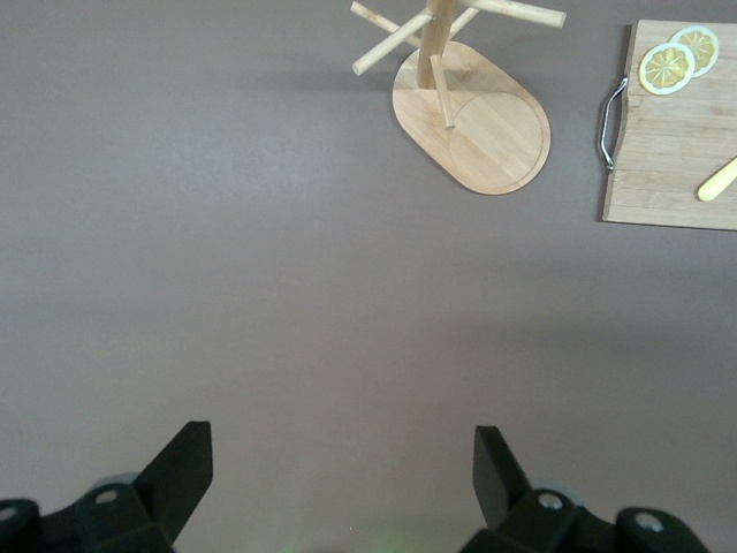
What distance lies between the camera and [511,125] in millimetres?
559

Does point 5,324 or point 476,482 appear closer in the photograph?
point 476,482

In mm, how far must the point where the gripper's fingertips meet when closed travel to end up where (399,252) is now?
452

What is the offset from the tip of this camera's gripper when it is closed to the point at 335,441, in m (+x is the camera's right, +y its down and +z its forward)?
(-0.043, 0.174, 0.493)

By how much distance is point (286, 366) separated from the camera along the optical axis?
0.641 metres

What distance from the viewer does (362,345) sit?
0.628 meters

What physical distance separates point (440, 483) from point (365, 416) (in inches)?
5.98

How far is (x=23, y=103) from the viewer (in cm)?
59.7

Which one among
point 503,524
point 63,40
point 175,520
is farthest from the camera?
point 63,40

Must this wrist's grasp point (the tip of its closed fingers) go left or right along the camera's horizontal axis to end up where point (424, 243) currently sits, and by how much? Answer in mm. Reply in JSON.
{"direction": "right", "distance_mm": 80}

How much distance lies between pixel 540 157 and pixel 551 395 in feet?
1.069

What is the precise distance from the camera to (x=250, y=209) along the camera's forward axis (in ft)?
1.982

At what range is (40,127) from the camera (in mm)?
601

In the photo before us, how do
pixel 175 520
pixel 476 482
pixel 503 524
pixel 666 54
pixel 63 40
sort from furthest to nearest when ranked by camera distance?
pixel 63 40 > pixel 666 54 > pixel 476 482 > pixel 175 520 > pixel 503 524

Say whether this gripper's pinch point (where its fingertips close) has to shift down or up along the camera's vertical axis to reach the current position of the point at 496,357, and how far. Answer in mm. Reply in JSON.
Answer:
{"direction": "down", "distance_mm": 44}

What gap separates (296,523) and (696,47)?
0.834 m

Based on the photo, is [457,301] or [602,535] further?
[457,301]

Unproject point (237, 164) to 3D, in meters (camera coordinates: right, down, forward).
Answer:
(-0.179, -0.157, 0.595)

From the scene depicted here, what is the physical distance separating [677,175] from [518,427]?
0.391 m

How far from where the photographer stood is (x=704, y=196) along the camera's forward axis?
550 mm

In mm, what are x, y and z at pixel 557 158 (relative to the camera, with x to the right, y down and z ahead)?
(238, -158, 569)

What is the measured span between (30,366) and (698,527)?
1014 mm

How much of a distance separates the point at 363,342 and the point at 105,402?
405 millimetres

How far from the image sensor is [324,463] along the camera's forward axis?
2.179 ft

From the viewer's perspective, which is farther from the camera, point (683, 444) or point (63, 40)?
point (683, 444)

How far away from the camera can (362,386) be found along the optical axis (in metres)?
0.639

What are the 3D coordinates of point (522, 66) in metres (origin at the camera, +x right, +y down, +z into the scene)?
(0.187, -0.268, 0.553)
